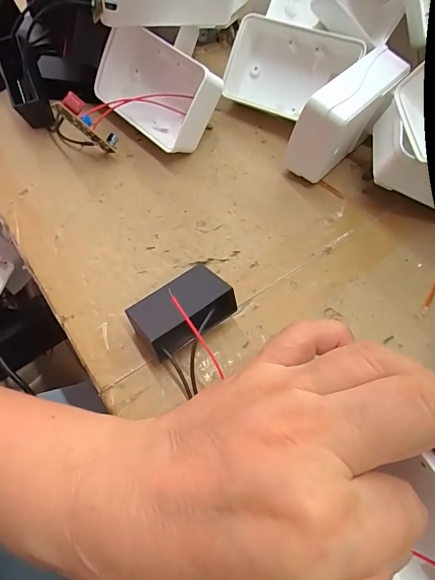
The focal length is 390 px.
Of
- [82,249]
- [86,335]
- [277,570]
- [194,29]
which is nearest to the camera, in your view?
[277,570]

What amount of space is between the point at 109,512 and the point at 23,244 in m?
0.174

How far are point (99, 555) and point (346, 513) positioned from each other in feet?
0.241

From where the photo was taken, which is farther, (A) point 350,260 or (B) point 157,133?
(B) point 157,133

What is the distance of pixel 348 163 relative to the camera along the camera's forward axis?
0.899ft

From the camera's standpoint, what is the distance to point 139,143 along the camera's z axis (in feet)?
0.924

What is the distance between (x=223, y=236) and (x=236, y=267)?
0.024 metres

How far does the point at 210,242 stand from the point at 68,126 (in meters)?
0.130

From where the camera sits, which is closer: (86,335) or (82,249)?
(86,335)

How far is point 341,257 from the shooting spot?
235 millimetres

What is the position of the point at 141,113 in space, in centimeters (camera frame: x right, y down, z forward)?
(-5.3, -12.2, 27.0)

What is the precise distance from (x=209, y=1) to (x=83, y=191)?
14.3cm

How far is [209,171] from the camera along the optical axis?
10.60 inches

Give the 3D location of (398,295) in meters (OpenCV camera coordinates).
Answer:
(0.104, 0.003, 0.224)

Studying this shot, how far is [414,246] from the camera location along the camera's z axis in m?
0.241

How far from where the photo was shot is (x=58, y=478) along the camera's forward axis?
0.429 ft

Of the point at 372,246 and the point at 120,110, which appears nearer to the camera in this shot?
the point at 372,246

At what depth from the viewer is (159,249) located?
0.771 ft

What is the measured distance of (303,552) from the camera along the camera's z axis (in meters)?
0.095

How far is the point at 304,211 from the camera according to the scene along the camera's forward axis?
25.4 centimetres

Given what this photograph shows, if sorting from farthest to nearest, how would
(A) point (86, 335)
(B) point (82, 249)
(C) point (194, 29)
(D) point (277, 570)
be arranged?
(C) point (194, 29)
(B) point (82, 249)
(A) point (86, 335)
(D) point (277, 570)

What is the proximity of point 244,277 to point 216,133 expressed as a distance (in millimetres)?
125

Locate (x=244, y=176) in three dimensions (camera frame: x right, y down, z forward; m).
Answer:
(0.019, -0.078, 0.266)
